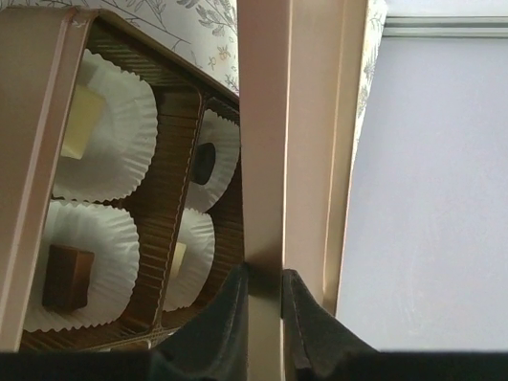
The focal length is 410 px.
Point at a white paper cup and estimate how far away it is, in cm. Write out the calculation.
Pixel: (89, 227)
Edge pixels: (74, 328), (100, 205)
Apparent size = √((100 - 74)² + (328 - 205)²) = 126 px
Actual size ≈ 7.1 cm
Distance = focal length · actual size / apparent size = 410 · 7.1 / 126 = 23.1 cm
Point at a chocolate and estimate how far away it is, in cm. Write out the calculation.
Pixel: (69, 267)
Edge pixels: (62, 311), (72, 247)
Apparent size = √((72 - 62)² + (311 - 247)²) = 65 px
Actual size ≈ 3.7 cm
Distance = focal length · actual size / apparent size = 410 · 3.7 / 65 = 23.3 cm
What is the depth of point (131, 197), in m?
0.264
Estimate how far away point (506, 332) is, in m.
0.678
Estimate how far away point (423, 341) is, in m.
0.732
